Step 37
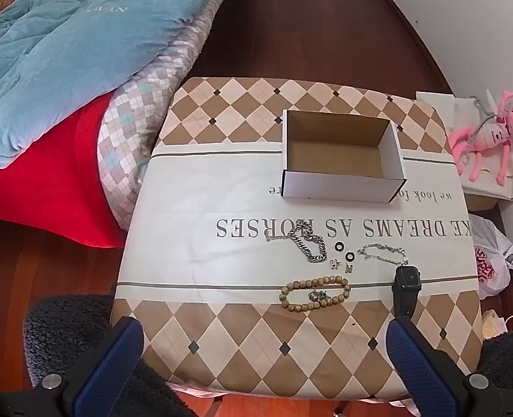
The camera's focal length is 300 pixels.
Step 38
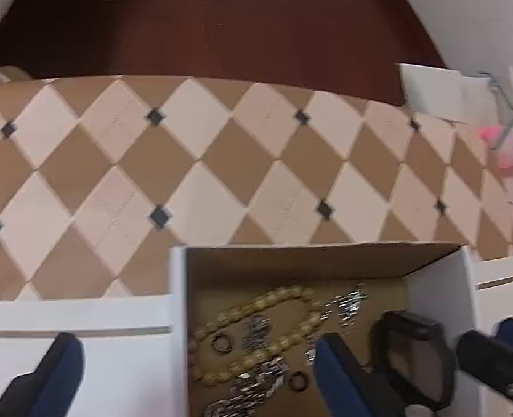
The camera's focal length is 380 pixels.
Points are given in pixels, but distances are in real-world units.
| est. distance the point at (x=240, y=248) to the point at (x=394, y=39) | 1286 mm |
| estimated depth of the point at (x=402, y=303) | 266 mm |
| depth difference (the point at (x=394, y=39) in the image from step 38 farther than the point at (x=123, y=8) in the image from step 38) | 226 mm |
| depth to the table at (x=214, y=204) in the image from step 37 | 452 mm |
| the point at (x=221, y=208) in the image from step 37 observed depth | 448 mm |
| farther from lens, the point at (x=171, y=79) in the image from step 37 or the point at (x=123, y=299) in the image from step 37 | The point at (x=171, y=79) in the image from step 37 |
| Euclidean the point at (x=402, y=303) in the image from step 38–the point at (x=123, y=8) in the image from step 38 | 1082 mm |
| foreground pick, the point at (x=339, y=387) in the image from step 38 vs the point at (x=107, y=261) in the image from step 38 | The point at (x=339, y=387) in the image from step 38 |
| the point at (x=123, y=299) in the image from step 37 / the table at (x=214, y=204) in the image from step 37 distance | 199 mm |
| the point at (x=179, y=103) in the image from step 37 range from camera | 561 mm |
